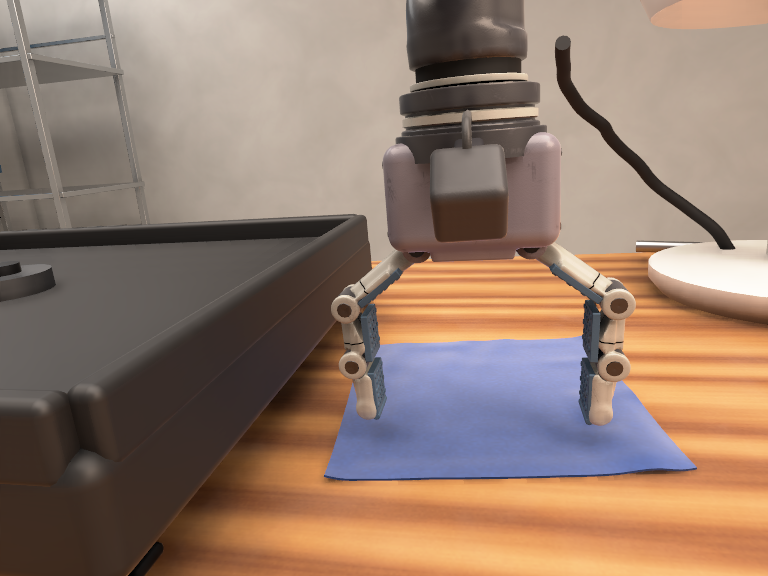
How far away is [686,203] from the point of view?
55.9 centimetres

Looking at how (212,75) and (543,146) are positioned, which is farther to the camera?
(212,75)

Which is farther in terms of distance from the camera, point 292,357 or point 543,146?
point 292,357

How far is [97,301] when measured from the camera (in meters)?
0.344

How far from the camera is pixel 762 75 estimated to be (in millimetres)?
2248

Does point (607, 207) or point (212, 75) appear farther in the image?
point (212, 75)

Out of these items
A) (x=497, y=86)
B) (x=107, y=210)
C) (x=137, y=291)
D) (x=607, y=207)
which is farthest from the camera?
(x=107, y=210)

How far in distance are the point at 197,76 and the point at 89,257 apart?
2516 mm

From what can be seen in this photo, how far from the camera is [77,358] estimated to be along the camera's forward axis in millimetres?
244

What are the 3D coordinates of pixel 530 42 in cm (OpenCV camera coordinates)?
(65.7, -110.1, 237.7)

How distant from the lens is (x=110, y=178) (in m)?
2.946

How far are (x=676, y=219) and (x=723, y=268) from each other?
2265 mm

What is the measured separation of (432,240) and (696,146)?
2603 millimetres

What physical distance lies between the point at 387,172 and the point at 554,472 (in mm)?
163

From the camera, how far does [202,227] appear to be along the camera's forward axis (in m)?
0.550

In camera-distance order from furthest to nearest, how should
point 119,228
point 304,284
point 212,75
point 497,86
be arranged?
point 212,75, point 119,228, point 304,284, point 497,86

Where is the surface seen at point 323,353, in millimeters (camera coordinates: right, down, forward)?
(-49, 53, 429)

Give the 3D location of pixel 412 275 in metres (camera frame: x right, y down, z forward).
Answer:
(0.035, -0.015, 0.656)

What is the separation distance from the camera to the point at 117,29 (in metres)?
2.710

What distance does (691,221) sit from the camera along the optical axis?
245.4cm

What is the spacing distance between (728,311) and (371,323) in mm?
325

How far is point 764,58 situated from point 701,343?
2501mm

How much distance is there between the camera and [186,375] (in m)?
0.206
